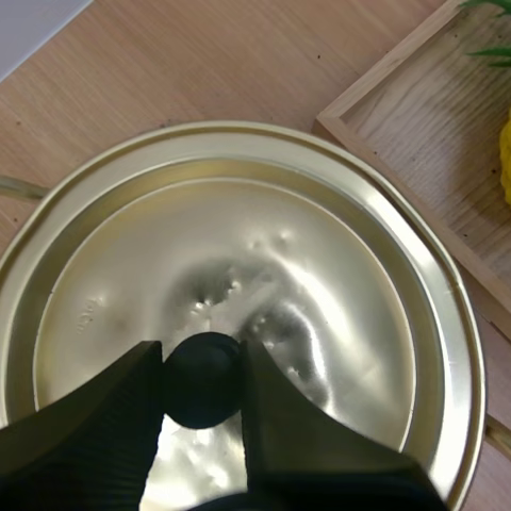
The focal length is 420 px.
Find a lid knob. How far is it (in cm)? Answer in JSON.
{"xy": [202, 378], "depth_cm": 11.7}
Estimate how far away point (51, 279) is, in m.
0.15
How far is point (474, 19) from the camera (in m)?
0.21
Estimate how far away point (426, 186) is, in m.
0.21
